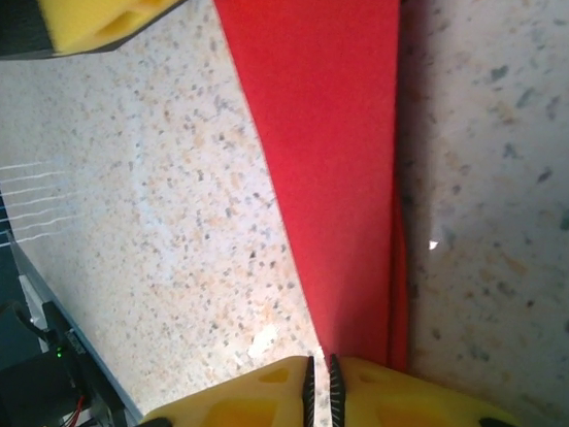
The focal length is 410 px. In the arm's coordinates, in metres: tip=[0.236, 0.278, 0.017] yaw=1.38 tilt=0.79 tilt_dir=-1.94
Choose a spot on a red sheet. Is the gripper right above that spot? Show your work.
Red sheet: at (311, 38)
Spot straight below the gripper: (332, 368)
Gap right in the image: about -0.003 m
Gap up in the image: about 0.072 m
Image right, in the arm's axes = (cos(yaw), sin(yaw)) = (cos(1.38), sin(1.38)) = (0.190, 0.982)
Image up, in the arm's axes = (-sin(yaw), cos(yaw)) = (-0.982, 0.190)
Move = gap right * image right + gap up * image up = -0.003 * (0.190, 0.982) + 0.072 * (-0.982, 0.190) = (-0.071, 0.011) m
Goal = tip + move = (0.236, 0.278) + (-0.071, 0.011) = (0.165, 0.289) m
Distance to move = sqrt((-0.071)^2 + 0.011^2) = 0.072 m
Lined up (within 0.02 m)? 0.072 >= 0.02, so no
